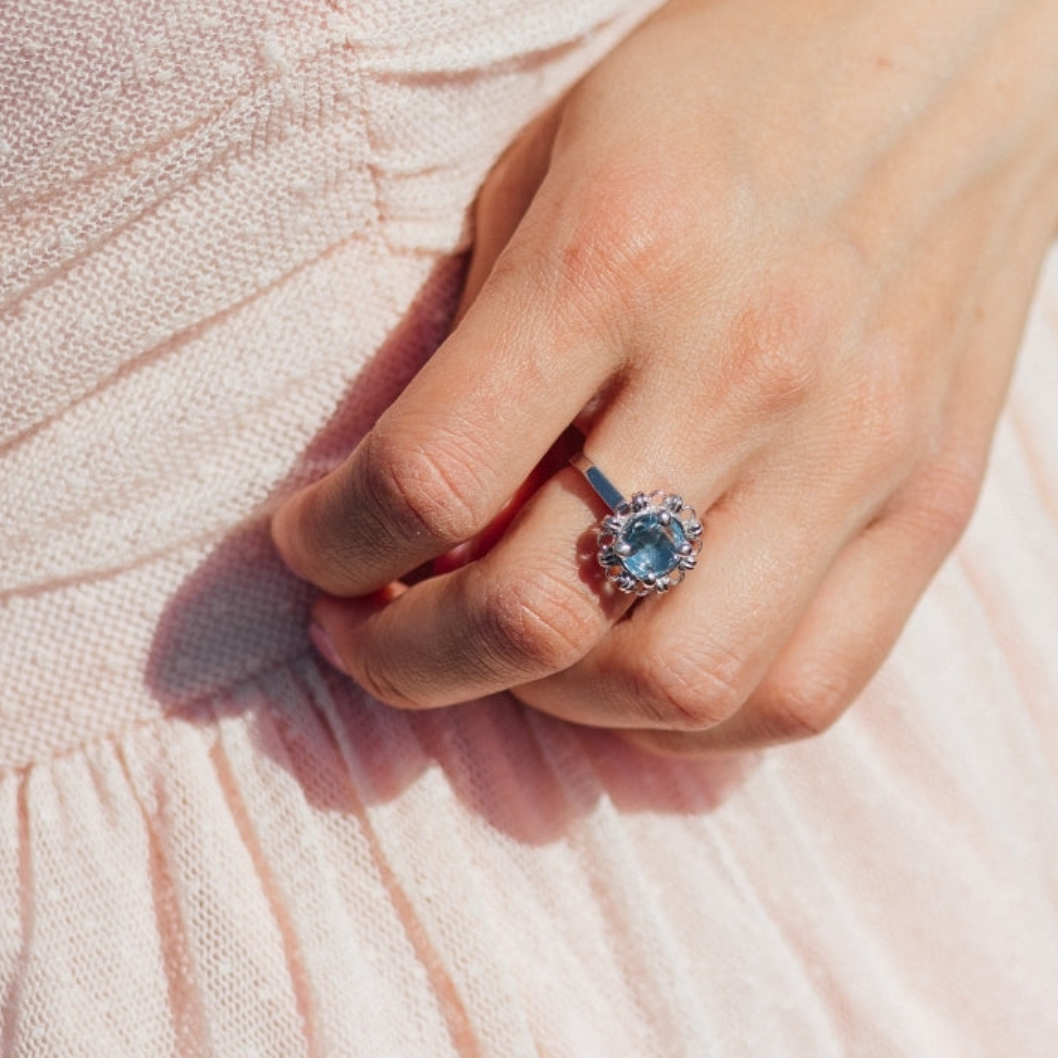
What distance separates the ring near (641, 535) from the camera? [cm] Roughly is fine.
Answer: roughly 32 centimeters
